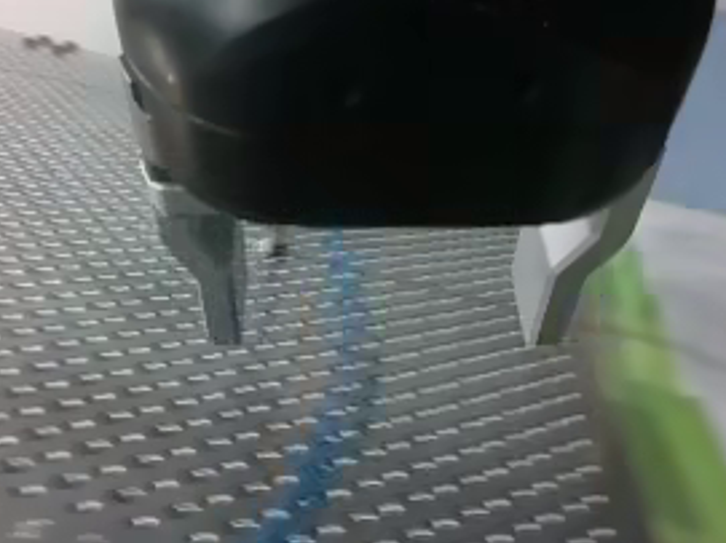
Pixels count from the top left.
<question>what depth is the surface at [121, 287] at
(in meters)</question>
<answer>0.41 m</answer>
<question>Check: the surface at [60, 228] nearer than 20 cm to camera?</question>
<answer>no</answer>
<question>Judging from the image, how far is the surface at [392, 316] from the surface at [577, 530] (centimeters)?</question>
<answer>17 cm</answer>
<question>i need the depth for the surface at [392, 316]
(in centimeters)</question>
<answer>44 cm</answer>
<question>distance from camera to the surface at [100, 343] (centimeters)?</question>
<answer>36 cm</answer>
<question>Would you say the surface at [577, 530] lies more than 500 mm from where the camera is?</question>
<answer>no</answer>
